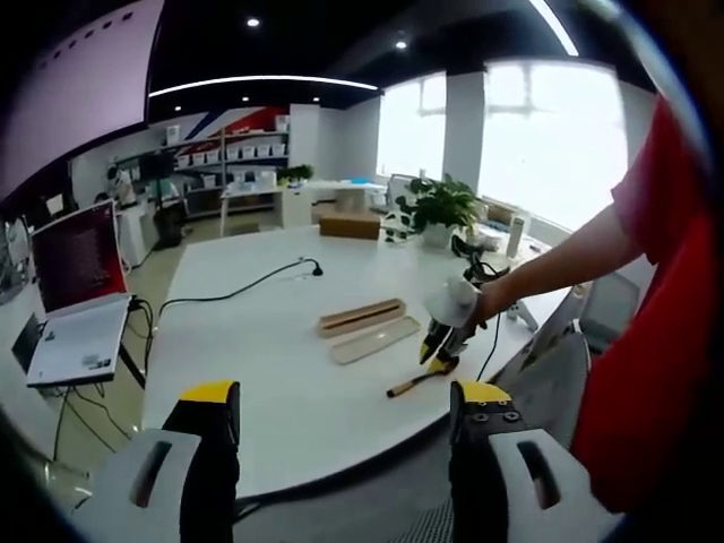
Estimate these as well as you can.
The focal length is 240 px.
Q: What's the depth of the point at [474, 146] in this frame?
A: 8ft.
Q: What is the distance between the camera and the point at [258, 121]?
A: 15ft.
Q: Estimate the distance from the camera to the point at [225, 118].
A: 14ft.
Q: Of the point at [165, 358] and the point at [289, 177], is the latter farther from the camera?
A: Yes.
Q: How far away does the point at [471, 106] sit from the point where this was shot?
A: 7ft.
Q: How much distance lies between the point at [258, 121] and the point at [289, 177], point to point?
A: 10ft.
